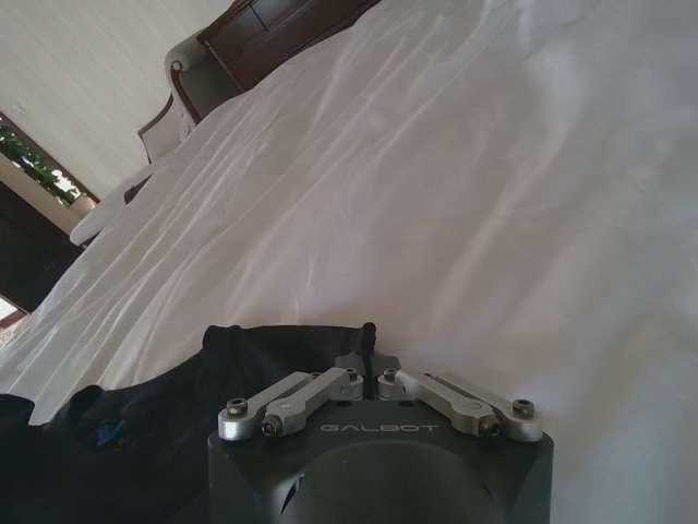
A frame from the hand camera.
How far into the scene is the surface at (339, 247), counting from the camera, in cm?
approx. 32.2 cm
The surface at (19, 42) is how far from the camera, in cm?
approx. 320.8 cm
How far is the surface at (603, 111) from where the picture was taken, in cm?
approx. 25.7 cm
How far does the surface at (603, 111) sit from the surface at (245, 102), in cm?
approx. 96.7 cm
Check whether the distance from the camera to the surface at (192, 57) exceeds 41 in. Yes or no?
yes
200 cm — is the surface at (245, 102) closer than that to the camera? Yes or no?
yes
